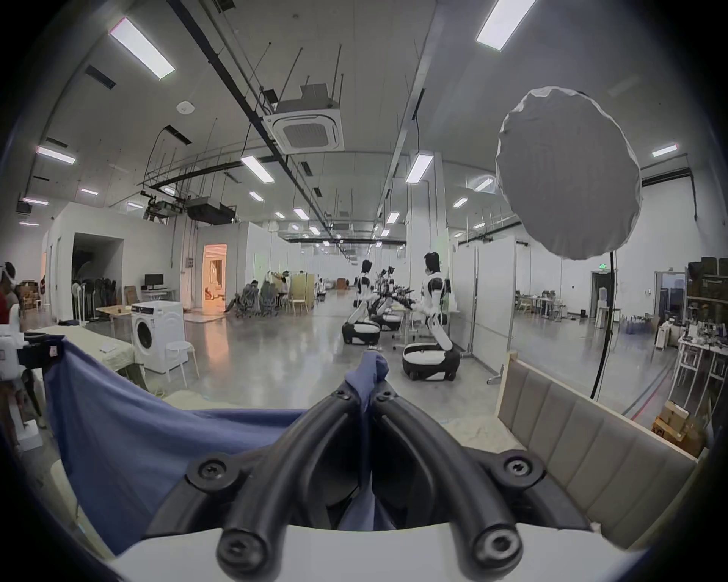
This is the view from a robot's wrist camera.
depth to the surface at 183,355 (m) ... 2.23
Distance (the surface at 411,113, the surface at 358,331) (m) ... 4.20
distant one of the surface at 411,113, the surface at 222,256 ... surface at 222,256
viewer distance to the surface at 484,223 (m) ... 8.97
camera range to the surface at 458,152 (m) ... 5.50
the surface at 242,268 range from camera (m) ... 6.66
estimated depth of the surface at 358,331 (m) ... 3.90
